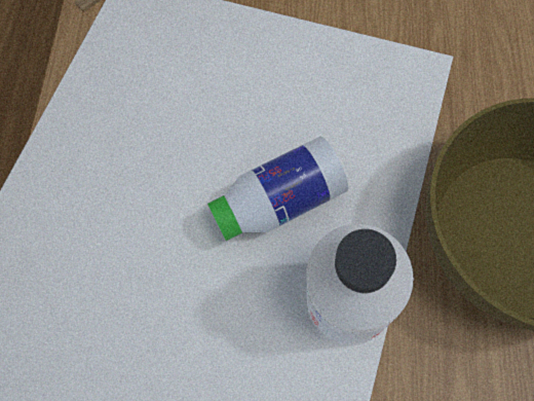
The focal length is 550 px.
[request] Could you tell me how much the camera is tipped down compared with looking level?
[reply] 70°
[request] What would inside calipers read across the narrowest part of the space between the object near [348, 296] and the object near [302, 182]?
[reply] 37 millimetres
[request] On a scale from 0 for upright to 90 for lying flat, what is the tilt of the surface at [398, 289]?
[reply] 33°
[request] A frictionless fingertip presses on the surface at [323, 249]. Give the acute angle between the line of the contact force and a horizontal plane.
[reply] 34°
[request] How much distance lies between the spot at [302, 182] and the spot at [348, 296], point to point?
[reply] 112 millimetres
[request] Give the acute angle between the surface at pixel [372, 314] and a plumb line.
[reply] 34°
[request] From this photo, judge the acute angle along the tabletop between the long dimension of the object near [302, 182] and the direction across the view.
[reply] 27°
